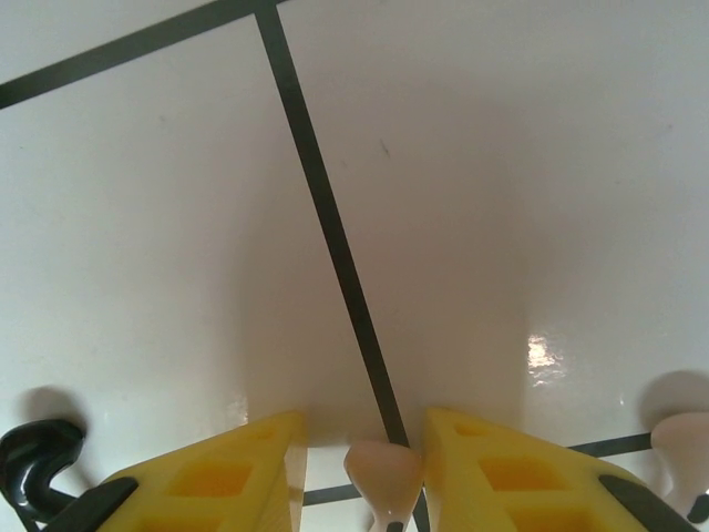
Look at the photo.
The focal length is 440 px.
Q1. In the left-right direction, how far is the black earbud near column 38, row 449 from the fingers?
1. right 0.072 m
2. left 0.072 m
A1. 2

